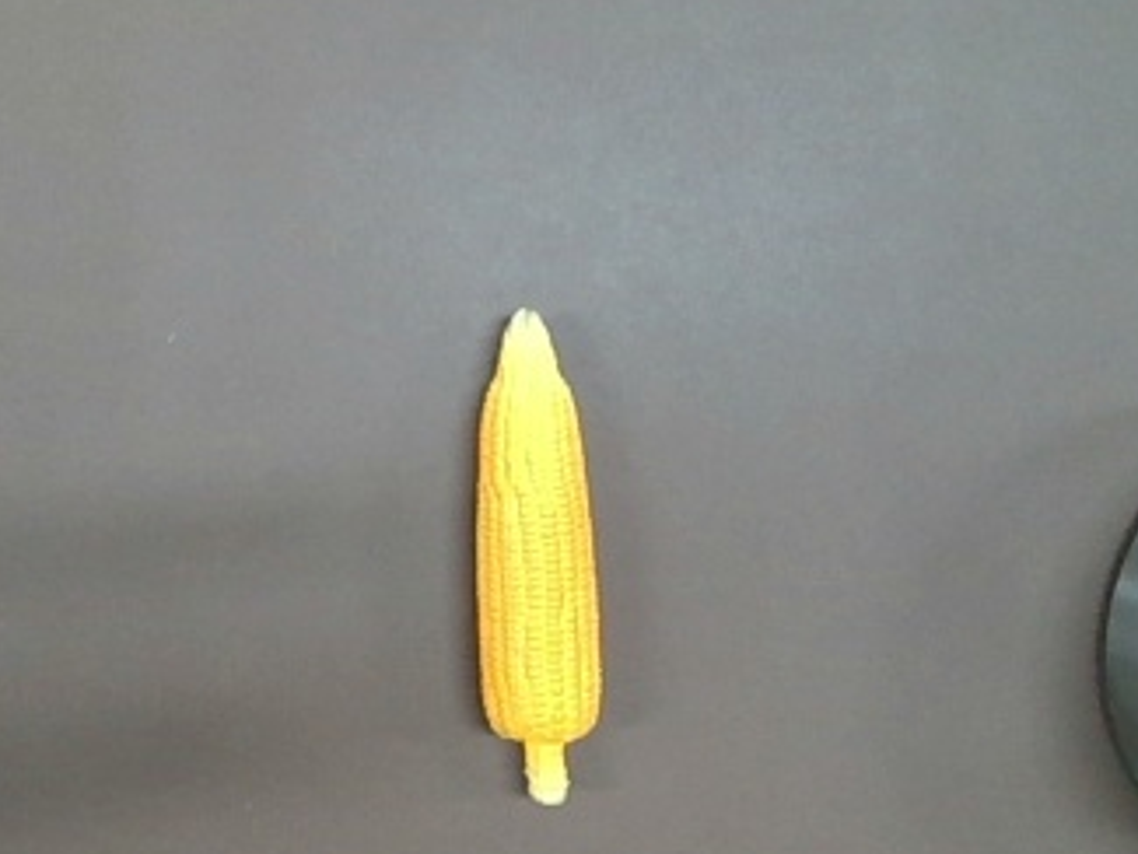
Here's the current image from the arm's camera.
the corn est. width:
47 mm
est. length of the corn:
208 mm
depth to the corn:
557 mm
